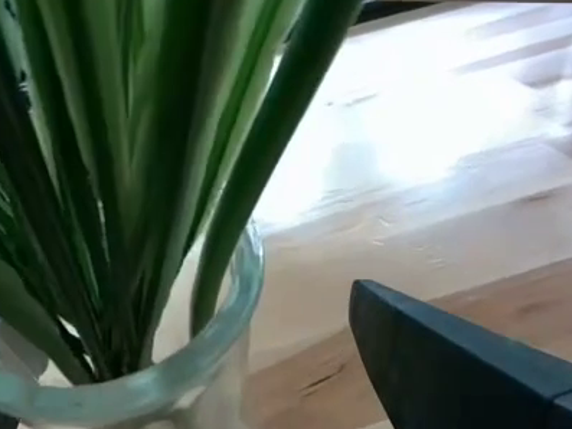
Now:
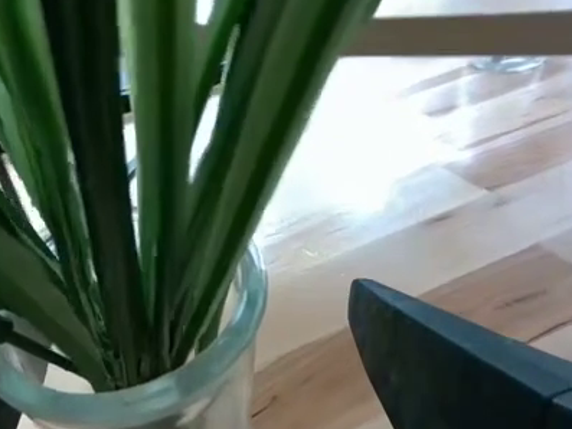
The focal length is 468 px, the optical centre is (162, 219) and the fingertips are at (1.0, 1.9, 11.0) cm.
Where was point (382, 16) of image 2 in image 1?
out of view
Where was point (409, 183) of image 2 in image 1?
[502, 157]
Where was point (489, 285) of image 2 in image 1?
out of view
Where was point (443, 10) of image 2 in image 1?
out of view
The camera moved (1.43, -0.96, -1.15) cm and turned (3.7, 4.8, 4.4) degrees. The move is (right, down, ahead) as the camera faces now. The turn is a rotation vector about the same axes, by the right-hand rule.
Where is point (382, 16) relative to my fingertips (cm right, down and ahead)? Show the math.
Same point in image 1: out of view, so can't triangulate
Estimated depth ≈ 13.2 cm
Right of the camera = (x - centre x) * depth / focal length = (382 - 162) * 13.2 / 468 = 6.2 cm
Down from the camera = (y - centre y) * depth / focal length = (16 - 219) * 13.2 / 468 = -5.7 cm
From the fingertips = (right, down, depth) - fingertips = (6.2, -5.7, 13.2) - (1.0, 1.9, 11.0) = (5.2, -7.6, 2.2) cm
Between the fingers? no
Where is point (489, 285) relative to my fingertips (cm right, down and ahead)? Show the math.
Same point in image 1: out of view, so can't triangulate
Estimated depth ≈ 23.3 cm
Right of the camera ≈ 16.5 cm
Down from the camera ≈ 3.3 cm
From the fingertips = (right, down, depth) - fingertips = (16.5, 3.3, 23.3) - (1.0, 1.9, 11.0) = (15.5, 1.4, 12.3) cm
Between the fingers? no
